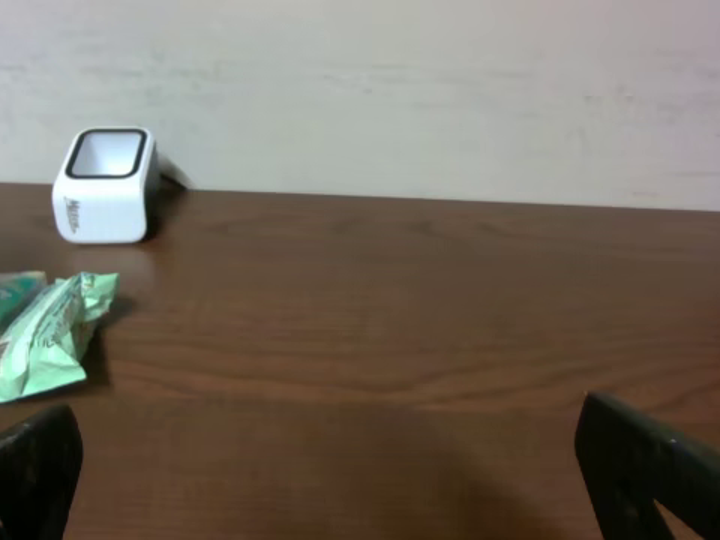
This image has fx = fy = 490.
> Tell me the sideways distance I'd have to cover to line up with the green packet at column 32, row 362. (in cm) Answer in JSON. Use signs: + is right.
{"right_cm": -17.8}
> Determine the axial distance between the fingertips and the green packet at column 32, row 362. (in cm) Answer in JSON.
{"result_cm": 17.4}
